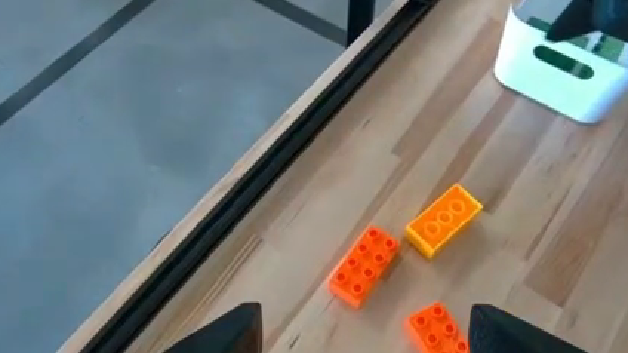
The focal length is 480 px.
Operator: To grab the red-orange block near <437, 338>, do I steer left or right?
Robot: right
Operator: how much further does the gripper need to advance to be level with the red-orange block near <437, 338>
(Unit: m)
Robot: roughly 0.226 meters
